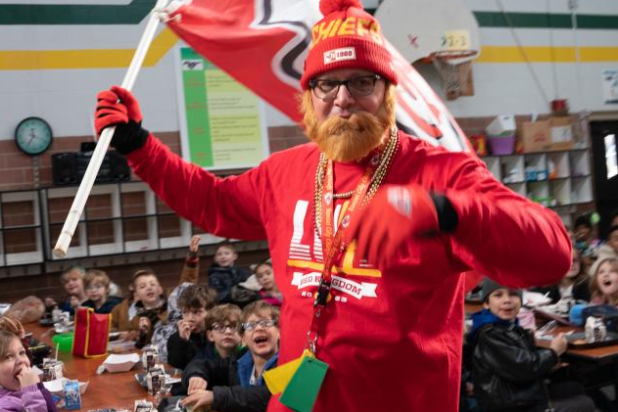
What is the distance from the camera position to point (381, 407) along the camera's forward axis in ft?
5.42

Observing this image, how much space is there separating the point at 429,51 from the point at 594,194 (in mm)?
3370

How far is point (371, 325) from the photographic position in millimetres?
1642

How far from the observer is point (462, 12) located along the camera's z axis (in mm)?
9410

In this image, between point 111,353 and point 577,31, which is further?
point 577,31

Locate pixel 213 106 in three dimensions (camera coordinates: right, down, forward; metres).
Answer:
(-1.06, -1.10, 8.62)

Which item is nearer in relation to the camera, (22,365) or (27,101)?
(22,365)

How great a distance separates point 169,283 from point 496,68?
501 centimetres

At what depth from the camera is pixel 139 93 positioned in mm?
8398

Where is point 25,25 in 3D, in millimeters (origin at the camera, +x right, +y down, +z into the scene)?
(-2859, -1825, 8001)

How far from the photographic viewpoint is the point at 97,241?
810cm

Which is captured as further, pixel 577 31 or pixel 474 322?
pixel 577 31

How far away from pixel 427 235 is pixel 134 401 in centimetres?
267

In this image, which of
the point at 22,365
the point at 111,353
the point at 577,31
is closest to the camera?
the point at 22,365

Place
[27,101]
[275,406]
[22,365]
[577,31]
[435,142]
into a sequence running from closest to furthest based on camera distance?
[275,406], [435,142], [22,365], [27,101], [577,31]

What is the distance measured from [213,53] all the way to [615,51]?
946cm

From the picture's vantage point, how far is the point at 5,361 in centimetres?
316

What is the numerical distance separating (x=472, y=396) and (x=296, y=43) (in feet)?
7.98

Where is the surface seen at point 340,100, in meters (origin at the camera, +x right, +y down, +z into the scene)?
(0.07, -0.24, 1.74)

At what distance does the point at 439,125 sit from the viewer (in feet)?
8.83

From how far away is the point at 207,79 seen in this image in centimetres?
861

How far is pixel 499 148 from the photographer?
9688mm

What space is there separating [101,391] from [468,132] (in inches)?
270
